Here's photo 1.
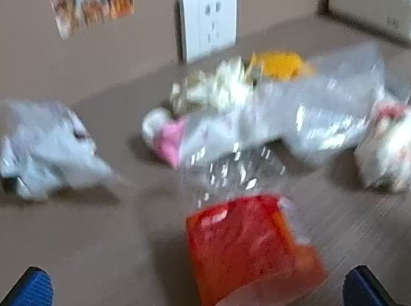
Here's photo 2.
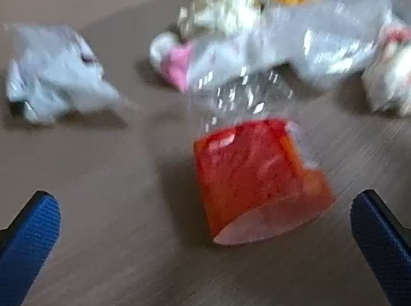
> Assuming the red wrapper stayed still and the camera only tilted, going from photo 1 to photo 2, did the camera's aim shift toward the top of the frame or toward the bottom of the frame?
Toward the bottom of the frame.
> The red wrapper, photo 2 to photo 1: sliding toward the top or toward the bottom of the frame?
Toward the bottom.
